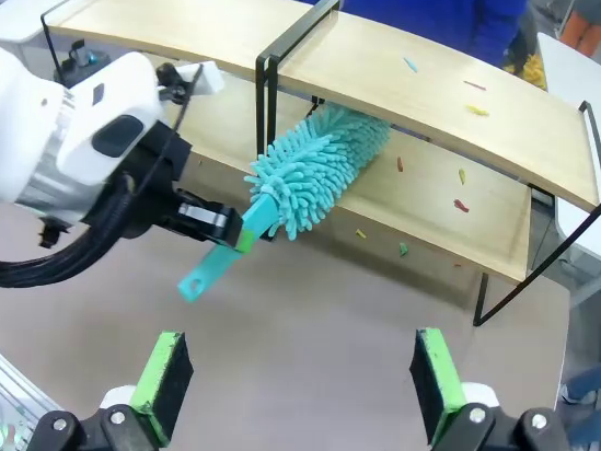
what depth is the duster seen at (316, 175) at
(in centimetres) Looks like 44.2 cm.
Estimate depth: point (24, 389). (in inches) It's about 19.7 in away.
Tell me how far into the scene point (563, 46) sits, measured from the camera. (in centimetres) 133.6 cm, roughly.
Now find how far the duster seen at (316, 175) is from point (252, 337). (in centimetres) Roughly 29.3 cm.
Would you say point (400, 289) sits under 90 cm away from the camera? yes
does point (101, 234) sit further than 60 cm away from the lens no
